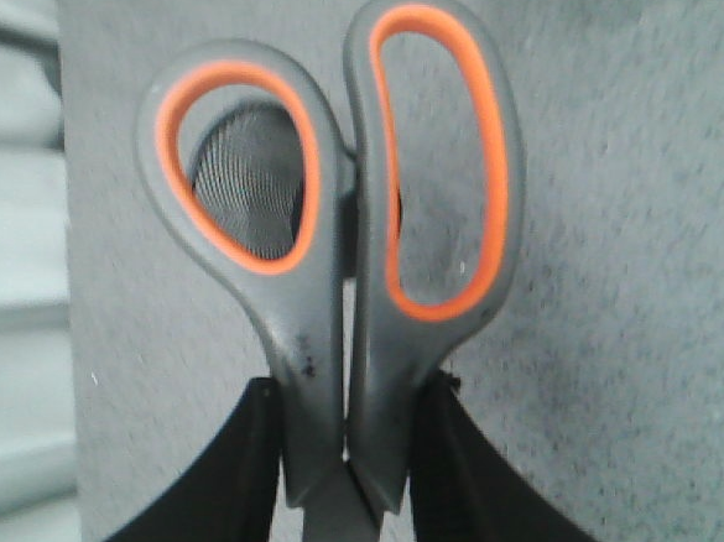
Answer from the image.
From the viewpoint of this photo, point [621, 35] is 31.9 cm away.
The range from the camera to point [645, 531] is 29.8 cm.
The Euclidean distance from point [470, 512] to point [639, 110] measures 29.0 cm.
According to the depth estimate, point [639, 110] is 31.2 cm from the camera.
